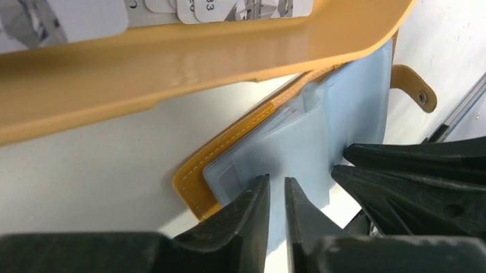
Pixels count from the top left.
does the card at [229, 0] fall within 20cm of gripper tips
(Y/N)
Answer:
Y.
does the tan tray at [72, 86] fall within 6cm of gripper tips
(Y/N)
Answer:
N.
